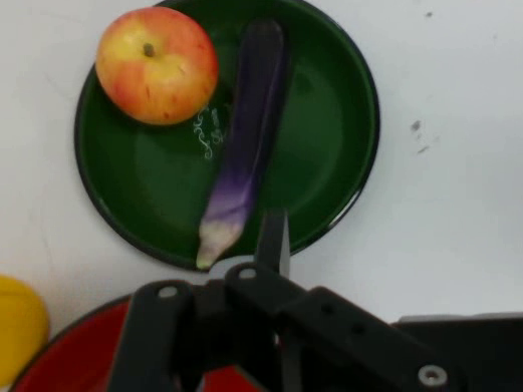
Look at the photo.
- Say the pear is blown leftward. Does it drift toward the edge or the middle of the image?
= the edge
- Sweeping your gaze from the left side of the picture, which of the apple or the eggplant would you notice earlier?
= the apple
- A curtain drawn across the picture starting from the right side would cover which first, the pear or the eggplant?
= the eggplant
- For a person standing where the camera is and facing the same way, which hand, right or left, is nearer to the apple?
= left
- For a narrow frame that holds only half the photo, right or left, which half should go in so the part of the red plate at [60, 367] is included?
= left
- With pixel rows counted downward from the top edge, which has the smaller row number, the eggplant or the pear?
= the eggplant
